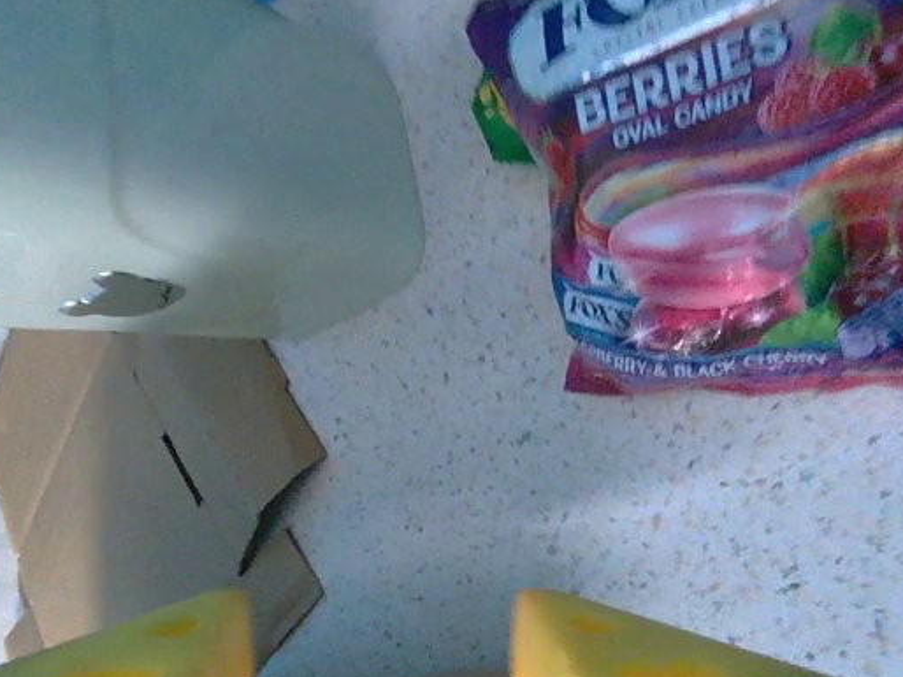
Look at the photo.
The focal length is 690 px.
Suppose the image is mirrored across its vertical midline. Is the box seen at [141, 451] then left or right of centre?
right
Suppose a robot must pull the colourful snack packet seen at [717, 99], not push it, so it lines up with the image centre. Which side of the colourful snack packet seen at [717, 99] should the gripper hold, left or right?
left
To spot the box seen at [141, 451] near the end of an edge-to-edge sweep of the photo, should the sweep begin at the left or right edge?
right
